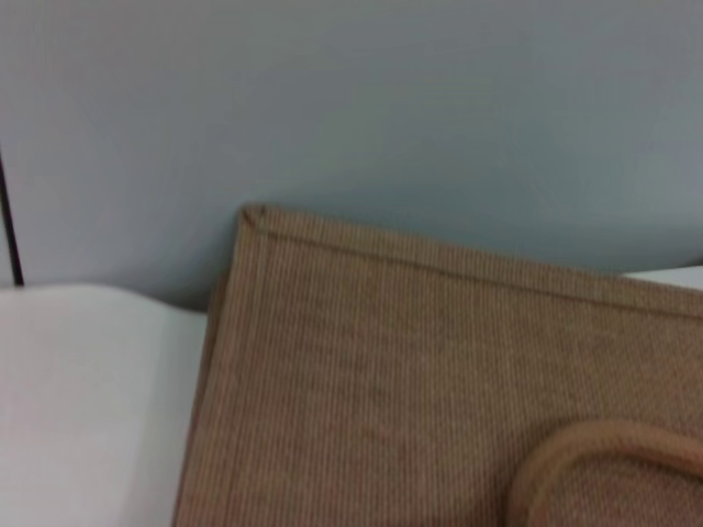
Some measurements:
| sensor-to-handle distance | 10 inches |
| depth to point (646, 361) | 12 inches |
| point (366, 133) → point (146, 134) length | 3 inches |
